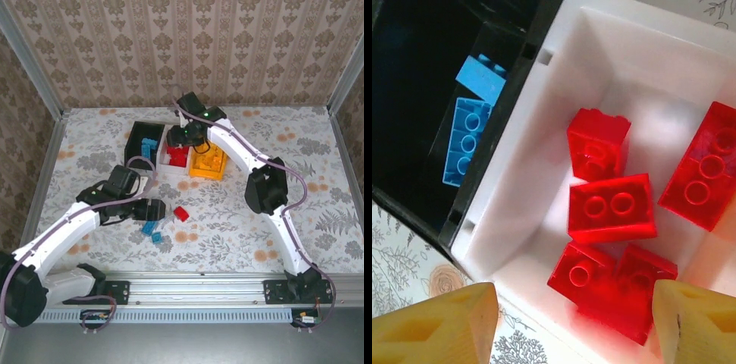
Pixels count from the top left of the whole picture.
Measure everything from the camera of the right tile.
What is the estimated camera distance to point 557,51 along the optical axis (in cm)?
13.3

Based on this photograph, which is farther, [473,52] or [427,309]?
[473,52]

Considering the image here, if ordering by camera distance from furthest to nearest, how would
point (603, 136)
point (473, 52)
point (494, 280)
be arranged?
point (473, 52)
point (494, 280)
point (603, 136)

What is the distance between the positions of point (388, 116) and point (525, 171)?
121 millimetres

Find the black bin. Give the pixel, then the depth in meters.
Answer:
(394,114), 0.213 meters

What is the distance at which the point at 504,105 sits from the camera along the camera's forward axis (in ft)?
0.470

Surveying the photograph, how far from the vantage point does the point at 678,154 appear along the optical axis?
18.1 cm

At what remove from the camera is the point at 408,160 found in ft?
0.796

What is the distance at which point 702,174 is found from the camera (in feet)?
0.509

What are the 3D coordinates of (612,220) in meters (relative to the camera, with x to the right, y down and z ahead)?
(0.033, 0.022, 0.165)

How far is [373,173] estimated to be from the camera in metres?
0.224

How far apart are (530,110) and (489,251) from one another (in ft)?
0.263

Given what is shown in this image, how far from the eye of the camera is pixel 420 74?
21.5cm

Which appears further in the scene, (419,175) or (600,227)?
(419,175)

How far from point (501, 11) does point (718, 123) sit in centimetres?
15.0

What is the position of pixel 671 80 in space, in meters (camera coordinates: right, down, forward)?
(0.063, -0.054, 0.155)

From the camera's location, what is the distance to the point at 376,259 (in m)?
0.289

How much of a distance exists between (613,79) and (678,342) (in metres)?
0.159
